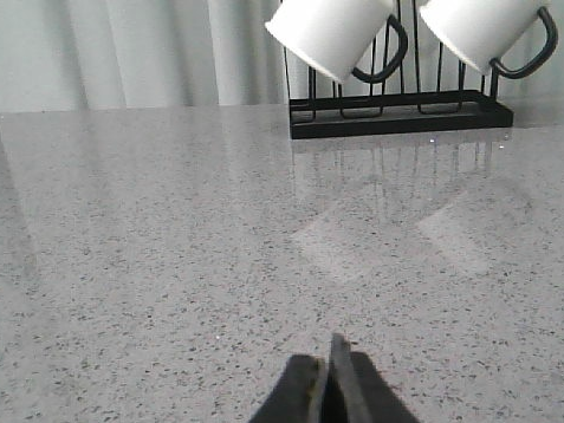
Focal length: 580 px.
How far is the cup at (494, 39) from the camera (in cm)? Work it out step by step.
True size ≈ 10.4 cm
Edge pixels: (439, 39), (557, 39)
Apparent size = 557 − 439 = 118 px
Depth = focal length × true size ÷ apparent size = 580 × 10.4 ÷ 118 = 51.1 cm
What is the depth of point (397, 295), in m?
0.294
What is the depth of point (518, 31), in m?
0.527
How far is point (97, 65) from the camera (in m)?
0.731
